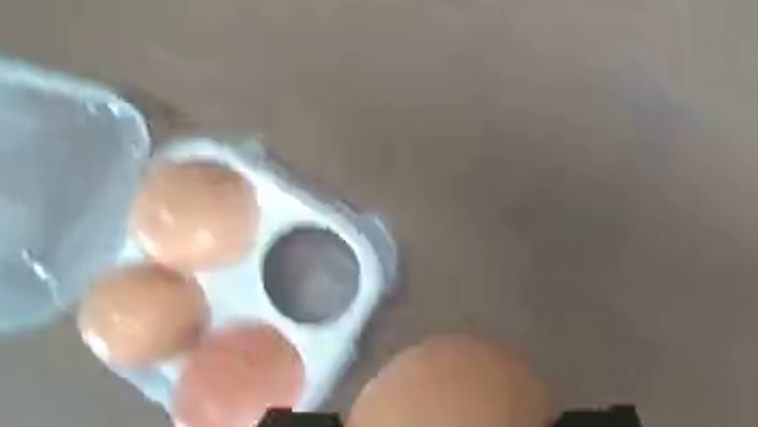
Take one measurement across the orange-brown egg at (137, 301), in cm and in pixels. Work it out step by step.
Actual size: about 3.7 cm
Edges: (124, 268), (161, 360)
Size in the image = sqrt((161 - 124)^2 + (360 - 268)^2) = 99 px
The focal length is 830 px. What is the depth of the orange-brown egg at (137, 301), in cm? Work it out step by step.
Depth = focal length * actual size / size in the image = 830 * 3.7 / 99 = 31.0 cm
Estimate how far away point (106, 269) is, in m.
0.327
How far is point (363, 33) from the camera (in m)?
0.335
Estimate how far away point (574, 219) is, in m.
0.331
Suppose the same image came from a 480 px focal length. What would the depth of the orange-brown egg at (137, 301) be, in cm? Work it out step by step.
Depth = focal length * actual size / size in the image = 480 * 3.7 / 99 = 17.9 cm
